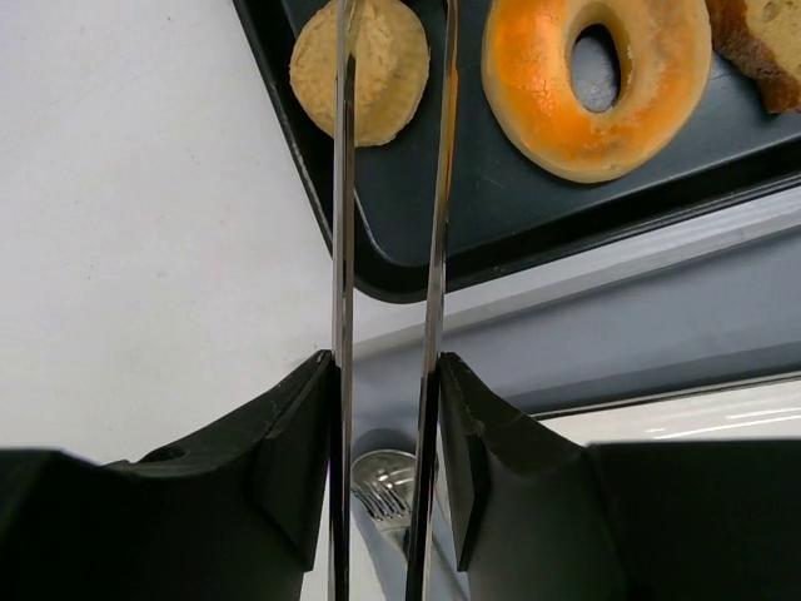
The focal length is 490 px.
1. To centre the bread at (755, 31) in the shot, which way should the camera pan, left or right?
right
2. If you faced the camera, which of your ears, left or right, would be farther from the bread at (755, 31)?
right
